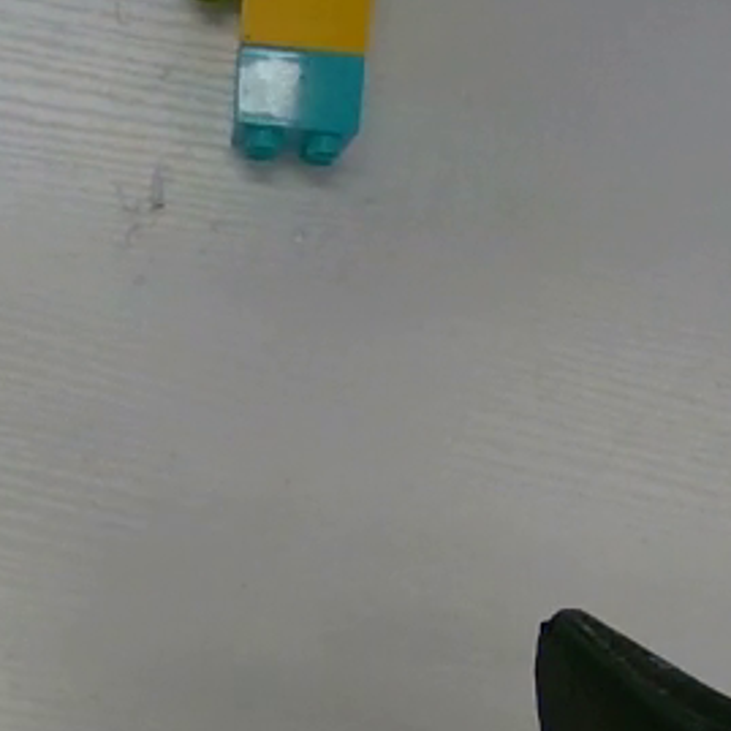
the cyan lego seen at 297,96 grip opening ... 0.03 meters
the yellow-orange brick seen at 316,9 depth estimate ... 0.26 meters
